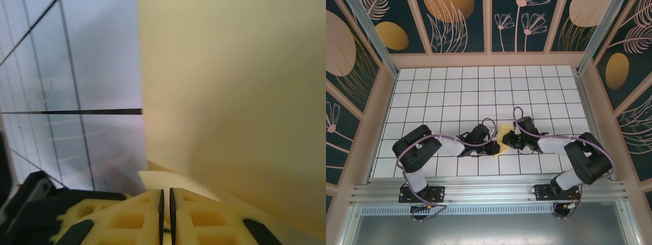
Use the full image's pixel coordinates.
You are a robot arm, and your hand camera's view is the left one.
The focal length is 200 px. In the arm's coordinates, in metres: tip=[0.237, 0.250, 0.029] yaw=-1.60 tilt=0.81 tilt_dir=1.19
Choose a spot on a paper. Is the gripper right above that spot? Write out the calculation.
Paper: pixel (234, 86)
Spot straight below the gripper: (192, 183)
Error right in the picture ≈ 0.022 m
Error up in the picture ≈ 0.051 m
Picture right, in the arm's axes = (cos(yaw), sin(yaw)) = (cos(-1.60), sin(-1.60)) = (-0.029, -1.000)
Picture up, in the arm's axes = (-sin(yaw), cos(yaw)) = (1.000, -0.029)
Move = error right * picture right + error up * picture up = 0.022 * (-0.029, -1.000) + 0.051 * (1.000, -0.029) = (0.050, -0.023) m
Target = tip + move = (0.237, 0.250) + (0.050, -0.023) = (0.287, 0.227) m
Distance to move = sqrt(0.050^2 + (-0.023)^2) = 0.055 m
Lined up (within 0.02 m)? 0.055 >= 0.02, so no
